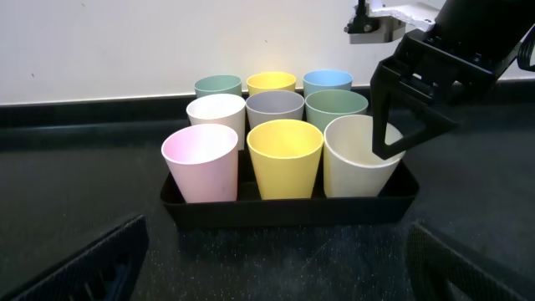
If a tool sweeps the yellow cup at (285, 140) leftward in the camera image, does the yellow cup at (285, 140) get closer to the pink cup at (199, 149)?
yes
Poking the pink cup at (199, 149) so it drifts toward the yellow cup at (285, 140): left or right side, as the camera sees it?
left
